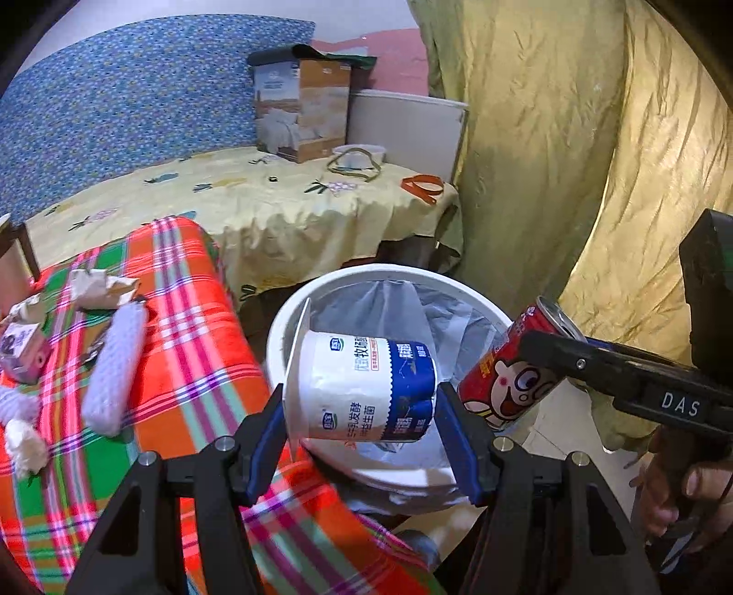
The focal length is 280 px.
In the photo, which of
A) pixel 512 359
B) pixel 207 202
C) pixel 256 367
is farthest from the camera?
pixel 207 202

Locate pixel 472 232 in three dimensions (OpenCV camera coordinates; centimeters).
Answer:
(41.3, -31.4, 97.5)

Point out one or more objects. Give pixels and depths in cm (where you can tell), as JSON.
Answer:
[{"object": "red drink can", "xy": [509, 380], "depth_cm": 14.5}, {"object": "small carton", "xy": [23, 350]}, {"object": "white trash bin", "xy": [321, 293], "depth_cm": 28.1}, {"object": "plaid blanket", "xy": [183, 329], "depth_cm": 20.9}, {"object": "gold curtain", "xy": [573, 160], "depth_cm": 56.3}]

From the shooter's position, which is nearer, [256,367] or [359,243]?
[256,367]

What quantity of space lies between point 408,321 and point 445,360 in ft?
0.230

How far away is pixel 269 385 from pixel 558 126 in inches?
38.69

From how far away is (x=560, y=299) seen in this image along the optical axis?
2.986ft

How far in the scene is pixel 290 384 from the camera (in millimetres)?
99

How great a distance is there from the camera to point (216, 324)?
0.220 meters

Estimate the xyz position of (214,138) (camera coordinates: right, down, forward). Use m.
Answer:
(-0.750, -0.901, 1.083)

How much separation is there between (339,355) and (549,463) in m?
0.087

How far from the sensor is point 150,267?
27.0 cm

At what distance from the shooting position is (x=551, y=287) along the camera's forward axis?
0.844 meters

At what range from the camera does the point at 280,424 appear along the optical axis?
3.62 inches

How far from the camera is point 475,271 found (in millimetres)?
992

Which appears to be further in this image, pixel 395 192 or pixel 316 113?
pixel 316 113

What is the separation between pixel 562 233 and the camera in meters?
0.714

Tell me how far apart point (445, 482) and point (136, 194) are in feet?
3.766
